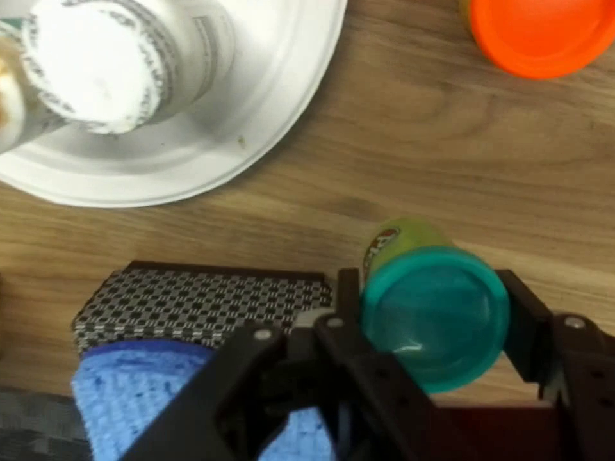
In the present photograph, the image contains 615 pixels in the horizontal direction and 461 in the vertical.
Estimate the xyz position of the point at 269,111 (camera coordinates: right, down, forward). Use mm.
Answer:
(-16, -52, 207)

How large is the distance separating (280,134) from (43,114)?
89 mm

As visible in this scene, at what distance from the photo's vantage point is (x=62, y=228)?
26.4 centimetres

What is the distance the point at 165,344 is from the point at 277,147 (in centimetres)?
10.5

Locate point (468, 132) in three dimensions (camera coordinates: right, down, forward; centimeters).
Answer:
(7.8, -4.7, 22.2)

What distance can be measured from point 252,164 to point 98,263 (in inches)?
4.29

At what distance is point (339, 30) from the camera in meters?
0.19

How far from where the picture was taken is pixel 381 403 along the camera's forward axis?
86mm

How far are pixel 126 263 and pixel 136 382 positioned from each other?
0.09 meters

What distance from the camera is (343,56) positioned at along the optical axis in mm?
211

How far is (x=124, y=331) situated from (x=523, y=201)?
0.666 feet

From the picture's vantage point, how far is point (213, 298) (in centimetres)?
23.4

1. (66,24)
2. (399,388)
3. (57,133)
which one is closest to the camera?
(399,388)

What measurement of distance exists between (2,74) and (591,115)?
9.24 inches

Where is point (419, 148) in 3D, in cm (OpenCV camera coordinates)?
(5.5, -4.0, 22.8)

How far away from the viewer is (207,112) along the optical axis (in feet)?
0.73

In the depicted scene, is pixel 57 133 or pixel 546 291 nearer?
pixel 57 133

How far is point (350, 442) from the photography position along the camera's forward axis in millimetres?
102

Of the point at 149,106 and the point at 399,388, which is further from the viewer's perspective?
the point at 149,106

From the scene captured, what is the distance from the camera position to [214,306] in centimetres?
22.9

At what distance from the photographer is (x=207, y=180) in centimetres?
22.5

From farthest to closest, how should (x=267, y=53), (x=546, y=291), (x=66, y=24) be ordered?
(x=546, y=291) > (x=267, y=53) > (x=66, y=24)

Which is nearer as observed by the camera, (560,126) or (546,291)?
(560,126)
